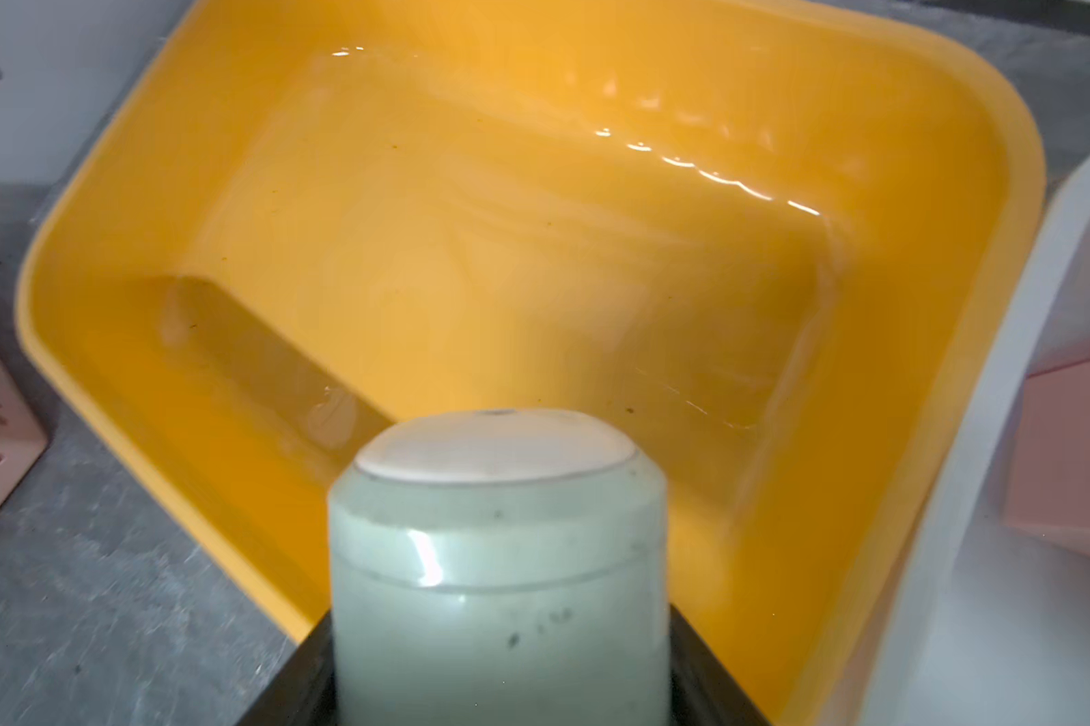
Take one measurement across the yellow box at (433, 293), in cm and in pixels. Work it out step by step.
Real size ≈ 36.1 cm
Endpoints: (53, 212), (962, 408)
Size in the image = √((962 − 53)² + (408 − 212)²) = 930 px
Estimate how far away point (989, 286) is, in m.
0.12
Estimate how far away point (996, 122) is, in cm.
12.8
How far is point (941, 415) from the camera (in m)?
0.12
